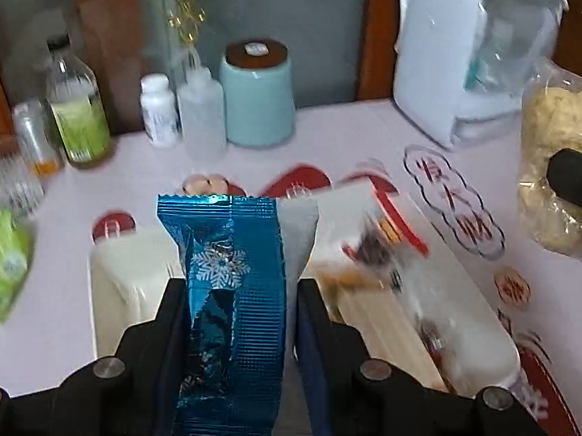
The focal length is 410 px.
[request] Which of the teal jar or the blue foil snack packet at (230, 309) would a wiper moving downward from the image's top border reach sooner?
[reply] the teal jar
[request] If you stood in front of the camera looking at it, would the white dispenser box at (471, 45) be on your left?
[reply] yes
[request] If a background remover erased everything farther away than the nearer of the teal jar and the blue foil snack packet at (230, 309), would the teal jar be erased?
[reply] yes
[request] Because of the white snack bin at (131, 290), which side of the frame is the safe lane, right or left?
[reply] right
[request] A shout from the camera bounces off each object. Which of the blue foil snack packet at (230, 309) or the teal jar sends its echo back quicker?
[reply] the blue foil snack packet
